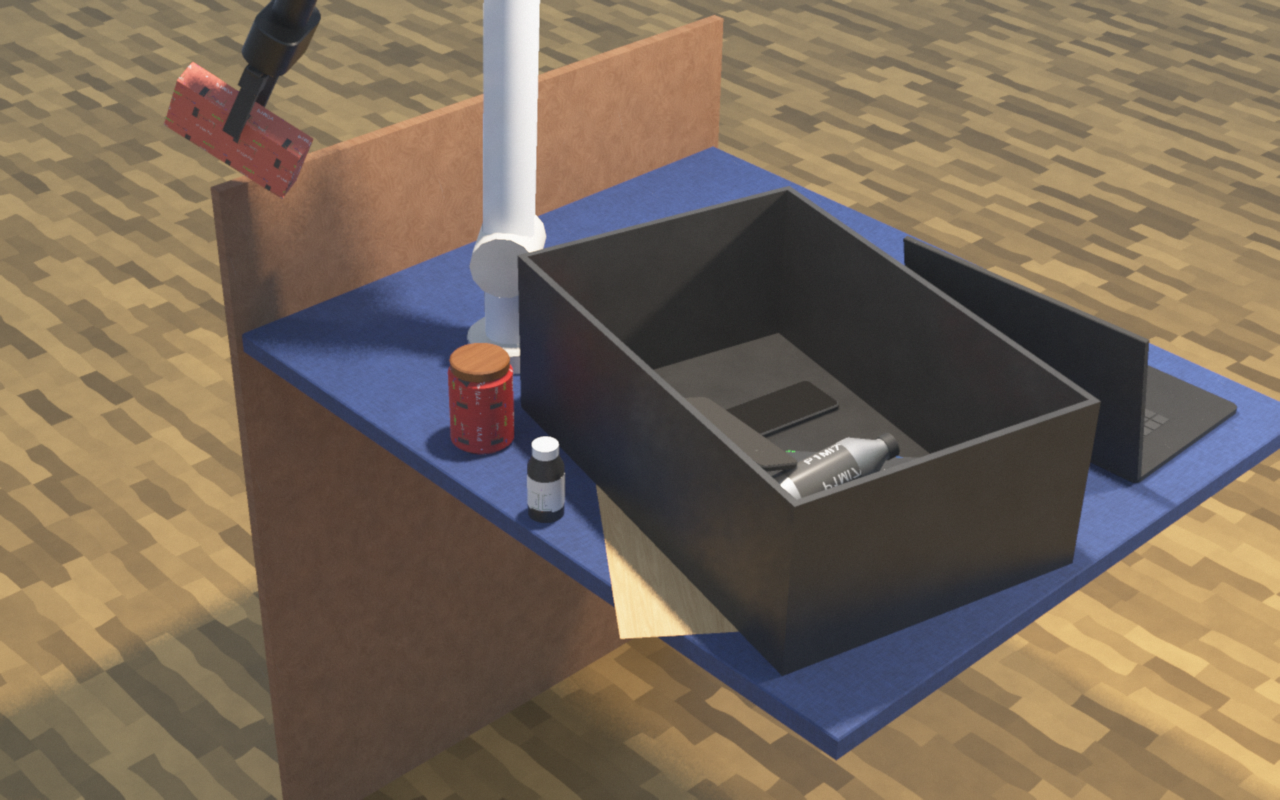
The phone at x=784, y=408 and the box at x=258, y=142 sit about 0.74 m from each other.
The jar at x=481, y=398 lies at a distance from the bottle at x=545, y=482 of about 0.16 m.
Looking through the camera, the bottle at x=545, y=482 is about 2.19 m away.
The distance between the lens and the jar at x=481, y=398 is 2.29 m.
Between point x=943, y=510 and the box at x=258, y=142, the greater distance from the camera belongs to the box at x=258, y=142.
